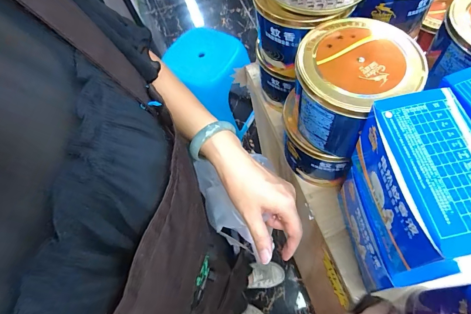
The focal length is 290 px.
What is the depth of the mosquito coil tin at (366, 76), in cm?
36.4
